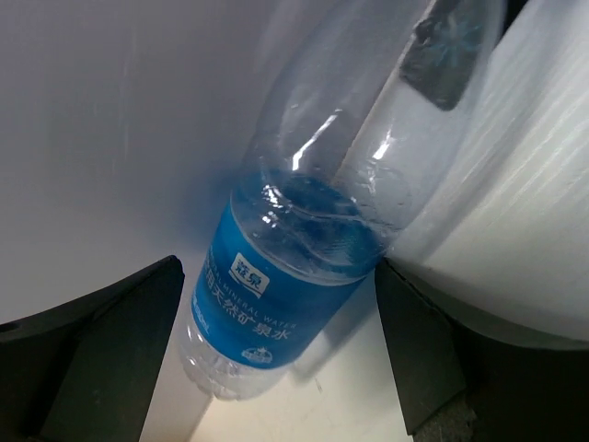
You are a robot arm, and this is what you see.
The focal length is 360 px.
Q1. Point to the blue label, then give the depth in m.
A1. (276,303), 0.13 m

